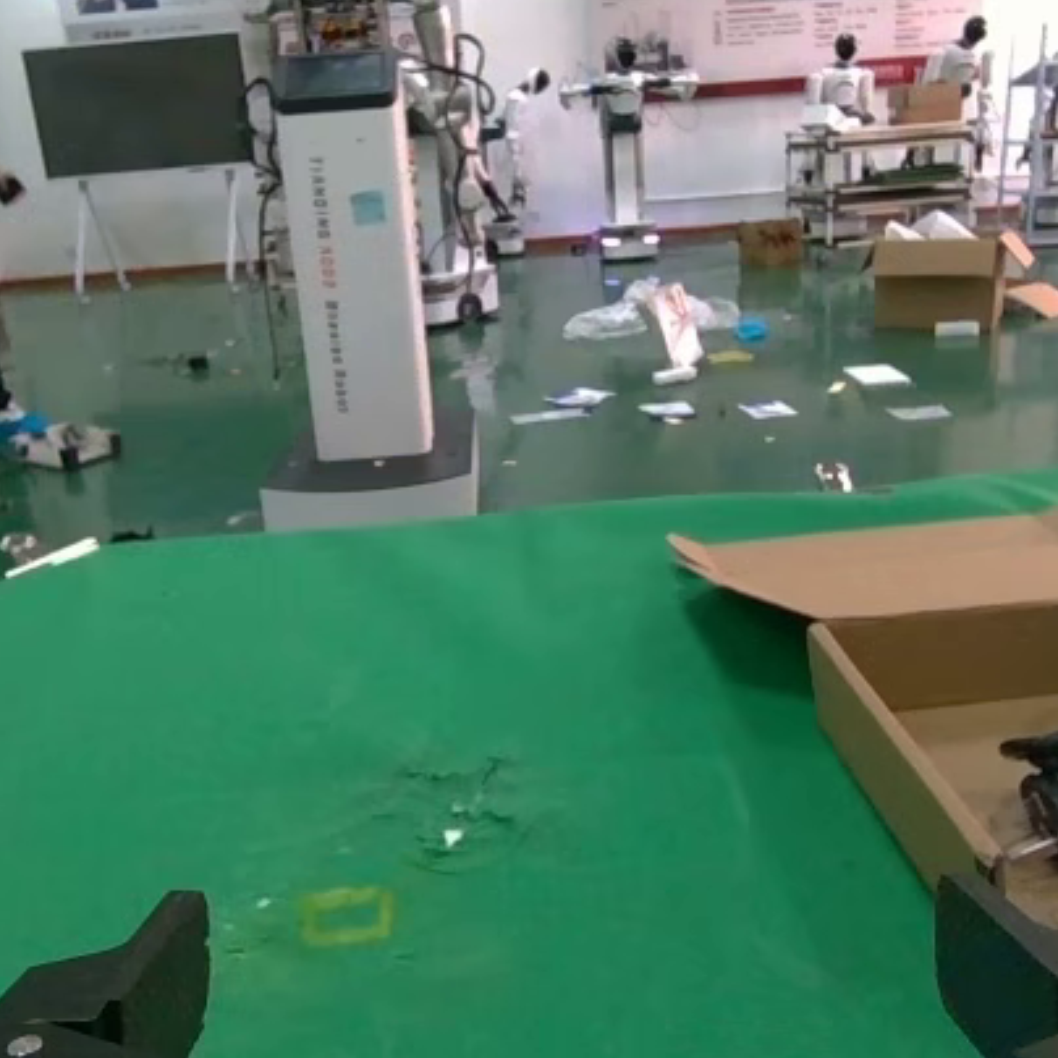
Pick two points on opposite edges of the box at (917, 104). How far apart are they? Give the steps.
Actual size ≈ 39.4 cm
Opposite edges: (889, 104), (962, 104)
Size in the image = 962 - 889 = 73 px
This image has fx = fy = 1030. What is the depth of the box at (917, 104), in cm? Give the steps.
Distance = focal length · actual size / size in the image = 1030 · 39.4 / 73 = 555.9 cm
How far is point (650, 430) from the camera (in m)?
3.426
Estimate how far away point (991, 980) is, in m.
0.146
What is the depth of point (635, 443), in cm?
332.5
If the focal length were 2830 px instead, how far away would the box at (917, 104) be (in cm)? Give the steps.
Distance = focal length · actual size / size in the image = 2830 · 39.4 / 73 = 1527.4 cm
